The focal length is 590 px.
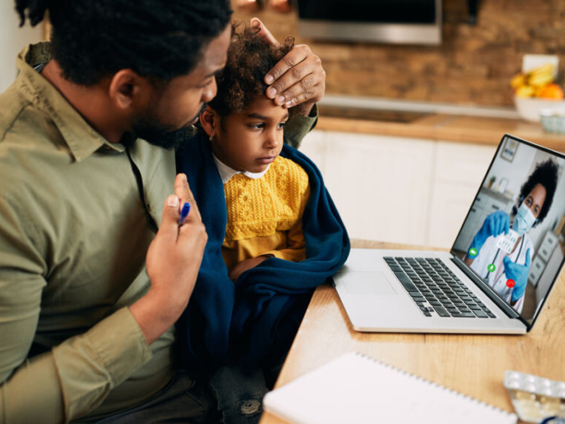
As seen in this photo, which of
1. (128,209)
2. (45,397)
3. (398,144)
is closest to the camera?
(45,397)

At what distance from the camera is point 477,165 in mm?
2746

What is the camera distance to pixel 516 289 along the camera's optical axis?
3.48ft

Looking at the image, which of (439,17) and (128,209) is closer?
(128,209)

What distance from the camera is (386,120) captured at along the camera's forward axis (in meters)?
2.97

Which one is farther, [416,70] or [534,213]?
[416,70]

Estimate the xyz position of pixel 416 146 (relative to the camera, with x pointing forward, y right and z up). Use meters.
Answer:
(2.83, 0.63, 0.31)

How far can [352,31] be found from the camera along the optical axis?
3.32 metres

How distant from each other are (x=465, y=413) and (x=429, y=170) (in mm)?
2157

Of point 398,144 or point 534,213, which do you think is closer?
point 534,213

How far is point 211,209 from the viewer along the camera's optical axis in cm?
125

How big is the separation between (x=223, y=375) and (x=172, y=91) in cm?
58

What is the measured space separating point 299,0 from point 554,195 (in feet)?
8.36

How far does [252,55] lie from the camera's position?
4.09 feet

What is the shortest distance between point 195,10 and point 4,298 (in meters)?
0.48

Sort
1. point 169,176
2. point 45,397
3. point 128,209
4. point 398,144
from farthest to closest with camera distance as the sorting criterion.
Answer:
point 398,144 > point 169,176 > point 128,209 > point 45,397

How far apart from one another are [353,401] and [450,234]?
225cm

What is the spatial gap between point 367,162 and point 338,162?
0.15 m

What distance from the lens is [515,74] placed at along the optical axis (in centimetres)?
321

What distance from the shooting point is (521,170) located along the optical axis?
1.18m

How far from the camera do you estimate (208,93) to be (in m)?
0.96

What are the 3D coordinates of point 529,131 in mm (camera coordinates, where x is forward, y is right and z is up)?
(2821, 1160, 376)

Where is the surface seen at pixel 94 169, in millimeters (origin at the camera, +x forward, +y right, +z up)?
(951, -304, 68)
